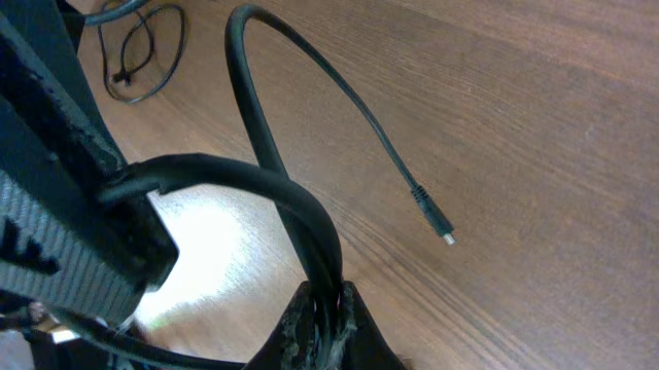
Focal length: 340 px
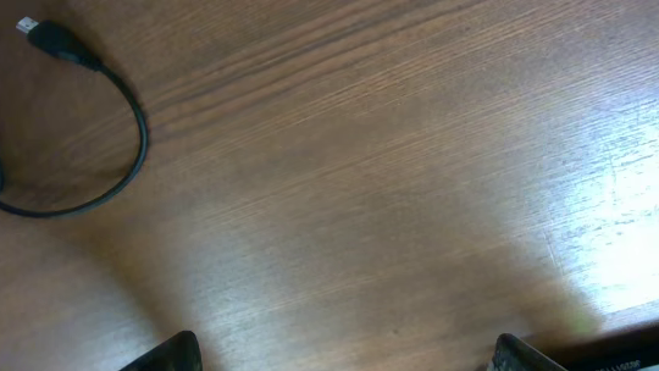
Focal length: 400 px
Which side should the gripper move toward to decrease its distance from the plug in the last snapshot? left
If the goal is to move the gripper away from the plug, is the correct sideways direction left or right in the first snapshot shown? left
